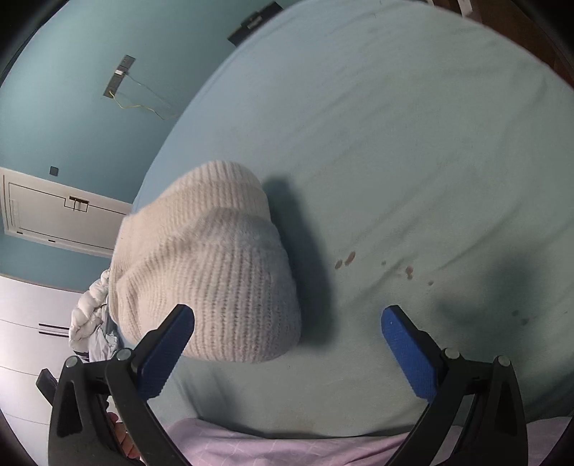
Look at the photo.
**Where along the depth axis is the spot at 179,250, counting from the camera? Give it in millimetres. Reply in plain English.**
153 millimeters from the camera.

